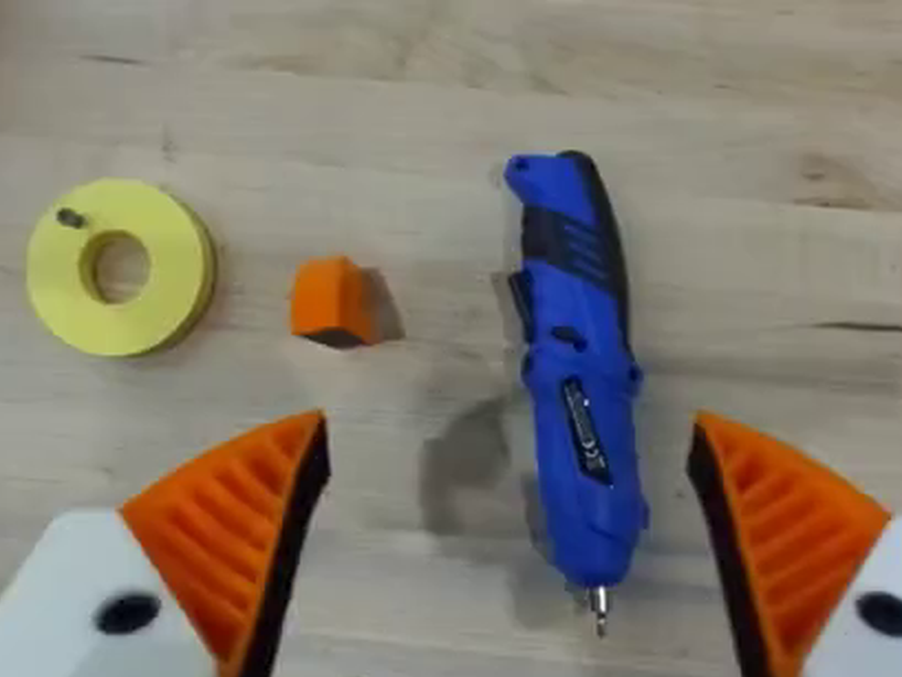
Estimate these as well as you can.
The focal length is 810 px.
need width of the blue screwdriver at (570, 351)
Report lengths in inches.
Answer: 2.0
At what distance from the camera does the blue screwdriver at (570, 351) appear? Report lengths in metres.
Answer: 0.372
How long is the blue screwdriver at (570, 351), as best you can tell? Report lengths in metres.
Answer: 0.205
